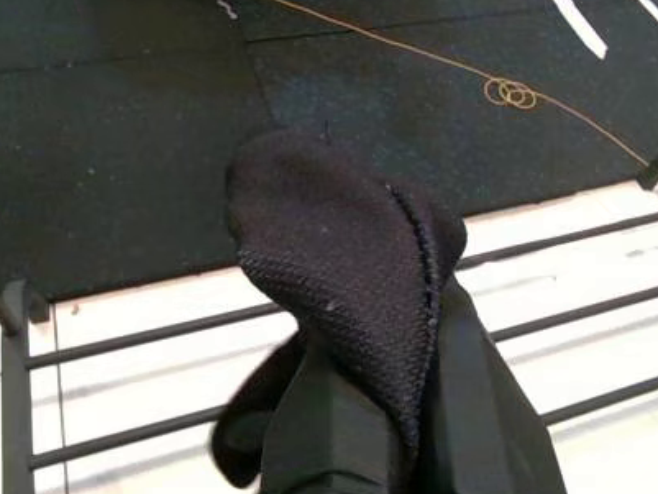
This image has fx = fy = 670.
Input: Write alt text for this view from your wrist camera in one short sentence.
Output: A gripper with a piece of dark fabric above a black metal rack and a dark mat with a thin orange cord on it.
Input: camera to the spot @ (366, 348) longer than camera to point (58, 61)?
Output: Nope
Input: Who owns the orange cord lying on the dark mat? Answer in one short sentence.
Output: I can't tell from the photo who owns the cord.
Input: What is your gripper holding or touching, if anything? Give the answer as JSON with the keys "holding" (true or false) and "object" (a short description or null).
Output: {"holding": true, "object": "dark textured fabric item"}
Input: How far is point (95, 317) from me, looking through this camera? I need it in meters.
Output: 0.844
